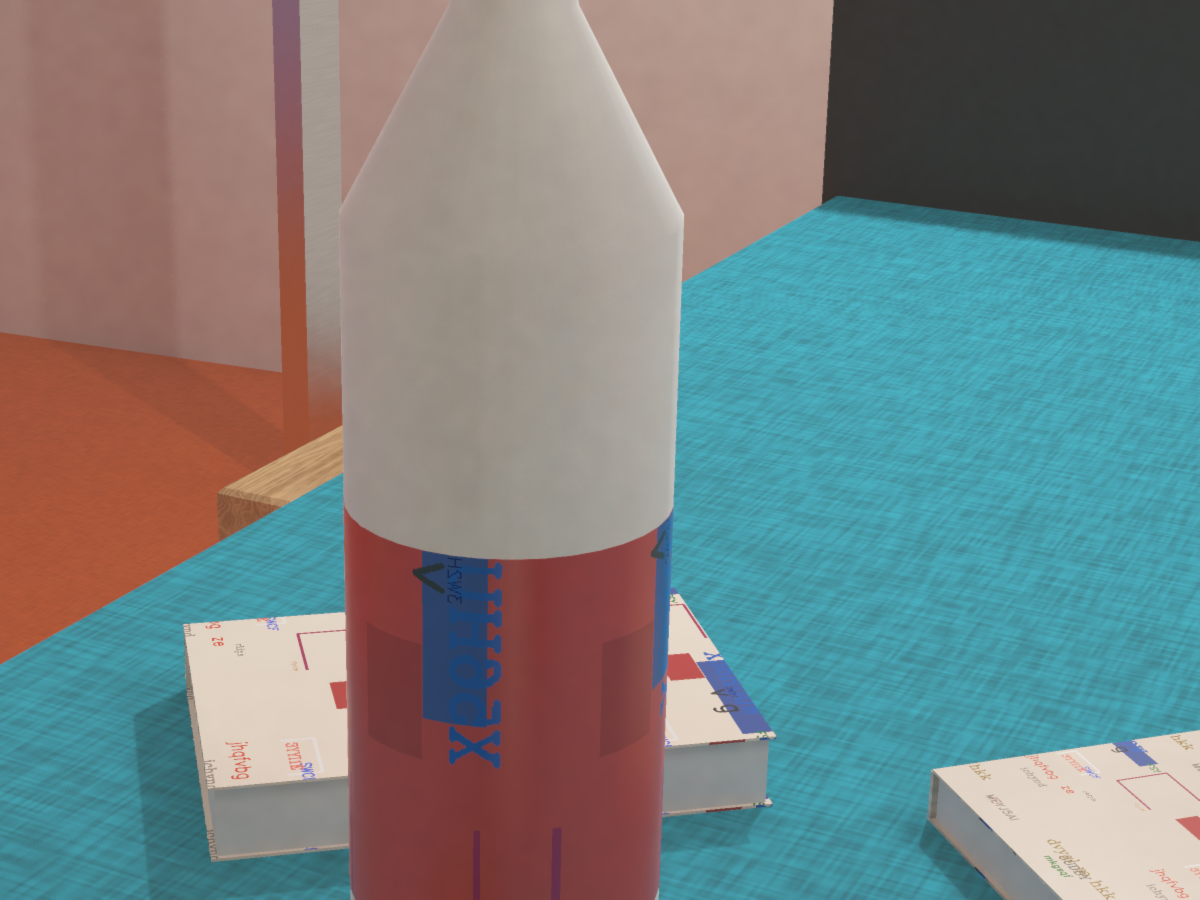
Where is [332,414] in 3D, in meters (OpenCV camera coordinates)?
(-0.354, -0.047, 2.884)

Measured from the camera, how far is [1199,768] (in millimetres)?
736

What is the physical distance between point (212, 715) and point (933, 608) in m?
0.318

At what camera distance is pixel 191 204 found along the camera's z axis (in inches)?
131.30

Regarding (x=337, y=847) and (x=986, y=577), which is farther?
(x=986, y=577)

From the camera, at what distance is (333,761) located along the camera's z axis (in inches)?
27.99

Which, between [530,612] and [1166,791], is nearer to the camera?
[530,612]

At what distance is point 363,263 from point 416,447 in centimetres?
4.7

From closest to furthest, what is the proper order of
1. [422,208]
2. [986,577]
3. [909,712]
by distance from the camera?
[422,208] < [909,712] < [986,577]

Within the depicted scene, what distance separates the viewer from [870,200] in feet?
5.281

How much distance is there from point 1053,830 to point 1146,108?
2.997ft

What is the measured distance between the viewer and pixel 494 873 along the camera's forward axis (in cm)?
57.1

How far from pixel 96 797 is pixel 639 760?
0.242m

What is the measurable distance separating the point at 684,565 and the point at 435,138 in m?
0.443

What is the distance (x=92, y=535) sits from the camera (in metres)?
2.727

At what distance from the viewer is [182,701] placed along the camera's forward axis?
2.653 feet

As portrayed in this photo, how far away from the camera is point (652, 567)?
56.6cm

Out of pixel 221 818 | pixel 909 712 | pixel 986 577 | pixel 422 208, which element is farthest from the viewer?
pixel 986 577

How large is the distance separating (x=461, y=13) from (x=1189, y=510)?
59.6 cm

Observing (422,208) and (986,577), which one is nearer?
(422,208)

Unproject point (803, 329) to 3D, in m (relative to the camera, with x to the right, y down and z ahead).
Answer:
(0.120, -0.071, 1.288)

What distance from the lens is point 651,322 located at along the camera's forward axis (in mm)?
540

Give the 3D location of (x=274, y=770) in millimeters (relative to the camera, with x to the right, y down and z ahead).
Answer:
(-105, 103, 704)
